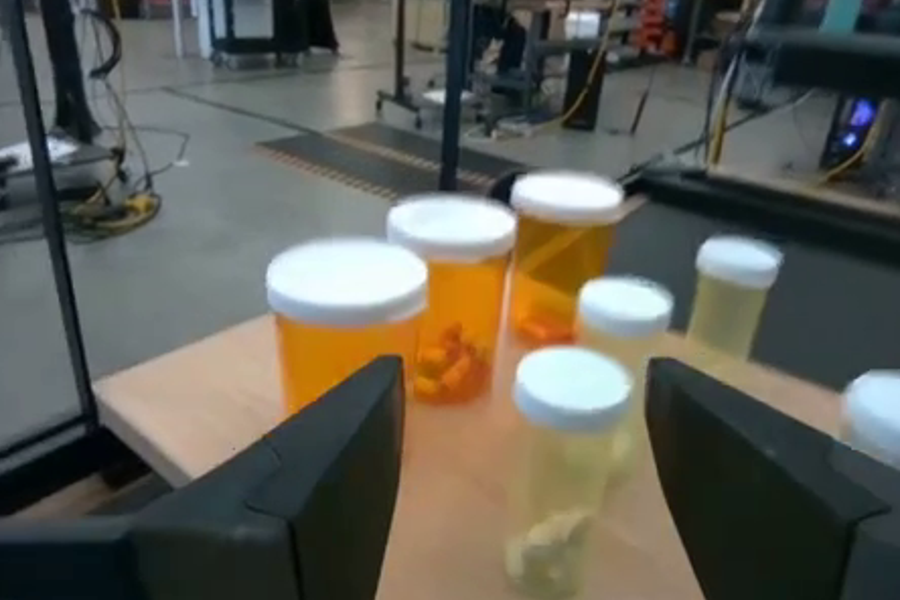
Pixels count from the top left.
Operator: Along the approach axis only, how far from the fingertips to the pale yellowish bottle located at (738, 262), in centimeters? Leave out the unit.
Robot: 11.9
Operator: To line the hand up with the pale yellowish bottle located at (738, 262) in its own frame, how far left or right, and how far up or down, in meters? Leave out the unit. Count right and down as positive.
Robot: (0.084, 0.020)
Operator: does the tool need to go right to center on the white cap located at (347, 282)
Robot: no
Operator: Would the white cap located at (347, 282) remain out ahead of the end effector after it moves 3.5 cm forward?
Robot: yes
